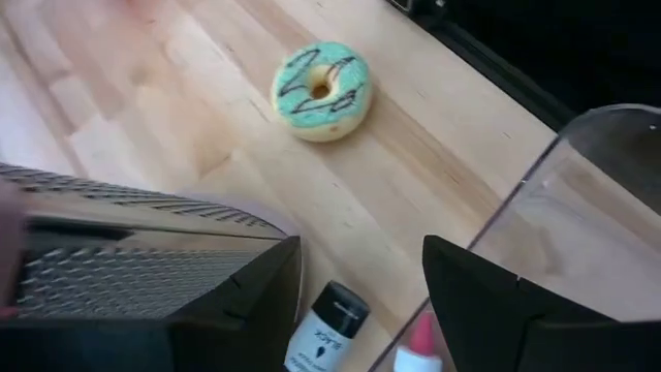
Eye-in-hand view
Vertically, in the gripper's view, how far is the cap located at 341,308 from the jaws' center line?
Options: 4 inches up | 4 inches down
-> 4 inches down
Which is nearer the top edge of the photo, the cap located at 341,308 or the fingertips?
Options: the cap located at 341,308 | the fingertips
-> the fingertips
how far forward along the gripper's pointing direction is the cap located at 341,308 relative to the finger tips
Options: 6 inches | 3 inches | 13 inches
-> 3 inches
